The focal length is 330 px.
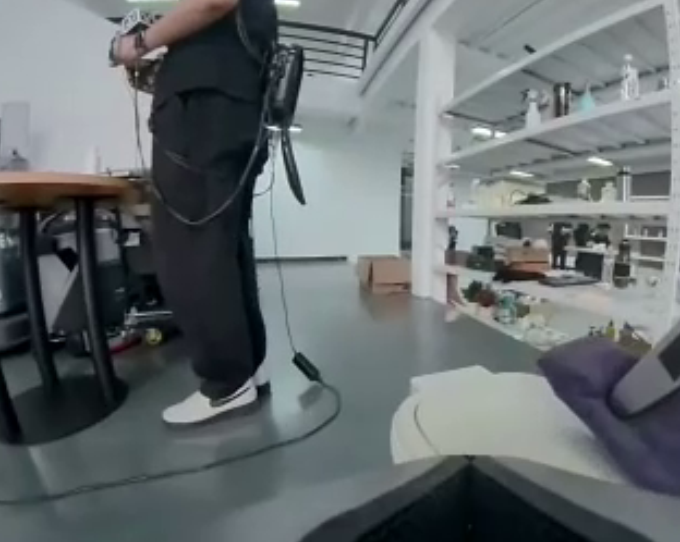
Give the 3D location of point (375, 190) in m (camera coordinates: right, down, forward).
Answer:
(0.593, -1.443, 5.892)

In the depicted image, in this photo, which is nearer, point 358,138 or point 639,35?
point 639,35

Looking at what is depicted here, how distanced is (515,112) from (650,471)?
2658mm

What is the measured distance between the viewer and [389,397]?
1118 millimetres

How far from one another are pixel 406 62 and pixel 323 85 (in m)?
1.824

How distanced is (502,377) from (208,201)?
2.824 ft

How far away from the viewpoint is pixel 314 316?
7.373ft

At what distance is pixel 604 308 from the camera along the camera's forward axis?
98.9 centimetres

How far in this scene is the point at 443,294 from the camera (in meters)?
2.653

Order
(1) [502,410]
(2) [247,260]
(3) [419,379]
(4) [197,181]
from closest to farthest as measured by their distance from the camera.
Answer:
(1) [502,410] → (3) [419,379] → (4) [197,181] → (2) [247,260]

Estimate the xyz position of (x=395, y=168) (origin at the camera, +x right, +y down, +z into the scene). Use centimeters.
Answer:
(93.1, -187.1, 587.8)

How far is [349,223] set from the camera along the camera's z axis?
591.4cm

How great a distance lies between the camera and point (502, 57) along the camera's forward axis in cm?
292.5

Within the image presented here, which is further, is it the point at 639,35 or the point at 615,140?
the point at 615,140

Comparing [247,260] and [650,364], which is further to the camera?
[247,260]

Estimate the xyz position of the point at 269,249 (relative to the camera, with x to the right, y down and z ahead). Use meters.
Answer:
(-1.181, -0.361, 5.762)

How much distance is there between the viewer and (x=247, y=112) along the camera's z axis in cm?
94.0

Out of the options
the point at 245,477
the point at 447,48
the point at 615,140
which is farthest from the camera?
the point at 447,48

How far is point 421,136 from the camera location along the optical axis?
2577mm

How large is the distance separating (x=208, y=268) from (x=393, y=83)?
11.944ft

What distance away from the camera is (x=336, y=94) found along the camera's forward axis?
466.7 centimetres

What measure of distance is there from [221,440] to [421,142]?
246.4 cm

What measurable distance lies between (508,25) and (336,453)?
11.308 feet
